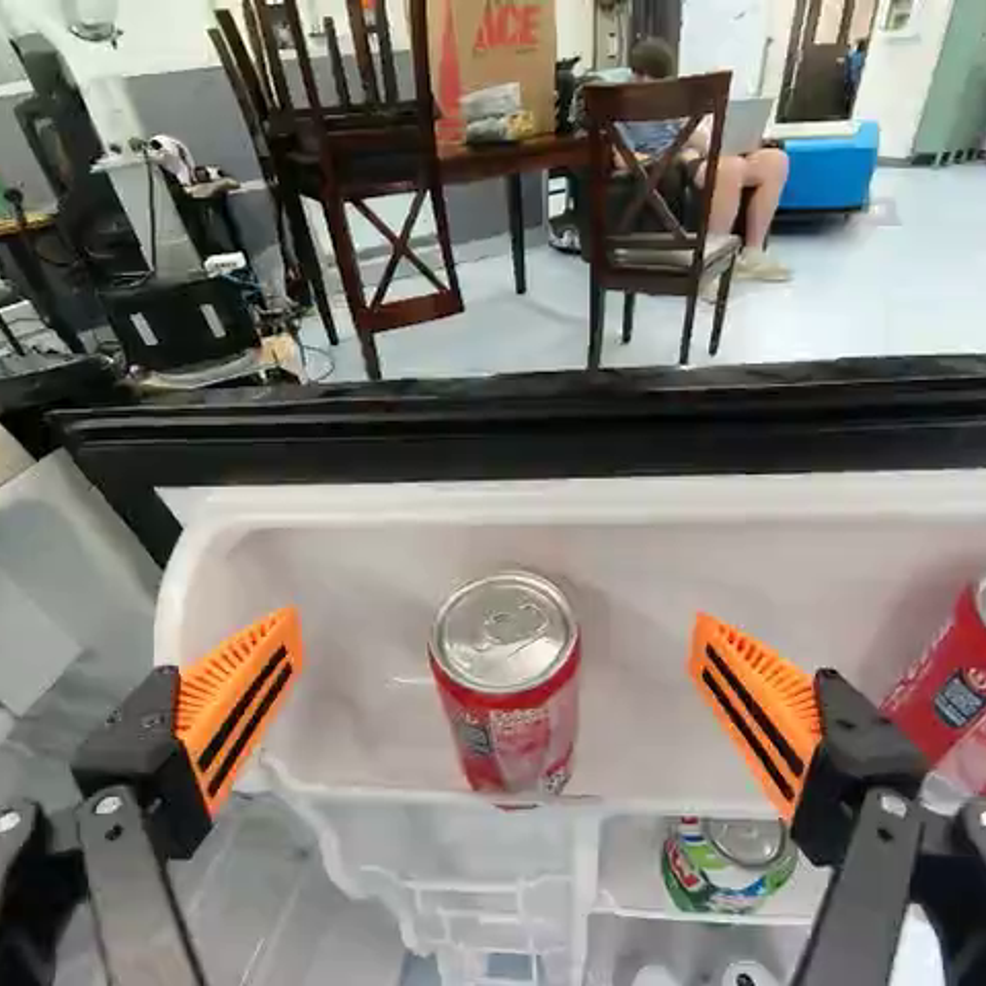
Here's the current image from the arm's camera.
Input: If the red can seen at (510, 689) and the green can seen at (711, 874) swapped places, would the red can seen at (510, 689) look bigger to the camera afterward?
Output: no
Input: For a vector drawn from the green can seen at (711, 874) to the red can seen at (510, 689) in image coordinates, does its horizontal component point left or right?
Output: left
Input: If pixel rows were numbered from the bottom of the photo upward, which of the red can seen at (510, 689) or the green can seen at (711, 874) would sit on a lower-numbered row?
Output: the green can
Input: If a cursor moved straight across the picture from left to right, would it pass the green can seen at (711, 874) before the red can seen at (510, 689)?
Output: no
